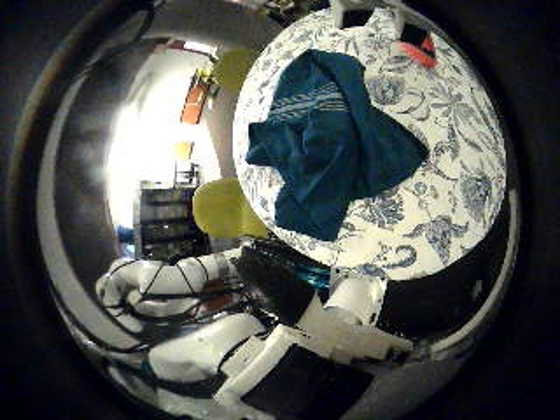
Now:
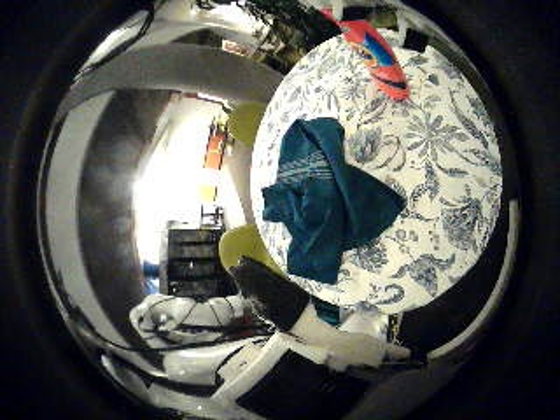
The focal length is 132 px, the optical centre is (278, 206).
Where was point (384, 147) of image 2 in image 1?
[408, 96]
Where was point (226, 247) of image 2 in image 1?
[200, 204]
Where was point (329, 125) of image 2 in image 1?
[347, 59]
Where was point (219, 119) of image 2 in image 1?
[203, 70]
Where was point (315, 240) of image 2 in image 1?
[316, 186]
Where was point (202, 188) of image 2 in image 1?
[177, 144]
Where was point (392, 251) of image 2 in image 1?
[410, 205]
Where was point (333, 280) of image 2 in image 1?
[332, 237]
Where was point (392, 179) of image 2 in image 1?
[416, 127]
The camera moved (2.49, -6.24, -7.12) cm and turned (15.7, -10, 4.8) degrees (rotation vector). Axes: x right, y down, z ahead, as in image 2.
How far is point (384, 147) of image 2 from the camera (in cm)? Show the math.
In image 1: (408, 96)
Lens distortion: too large to triangulate
Depth ~ 19.8 cm
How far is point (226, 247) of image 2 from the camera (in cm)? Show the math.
In image 1: (200, 204)
Lens distortion: too large to triangulate
Depth ~ 100.3 cm
